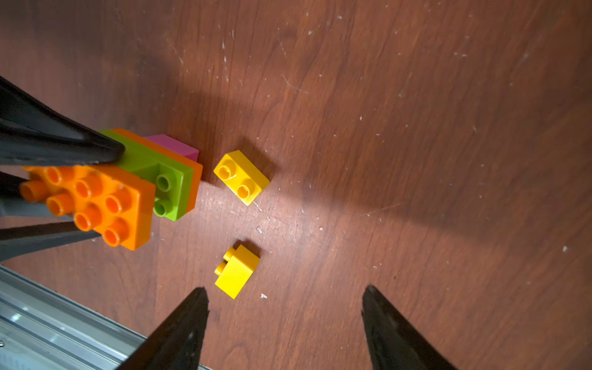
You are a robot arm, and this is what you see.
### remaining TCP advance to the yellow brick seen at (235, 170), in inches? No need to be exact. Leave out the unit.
2

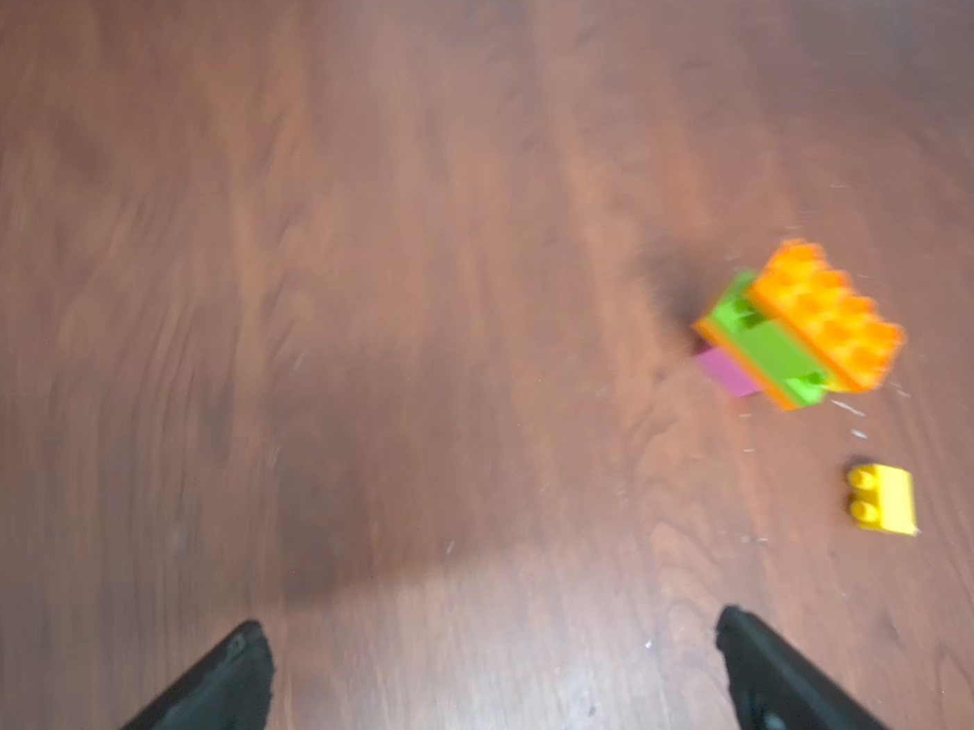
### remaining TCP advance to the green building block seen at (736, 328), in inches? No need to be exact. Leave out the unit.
7

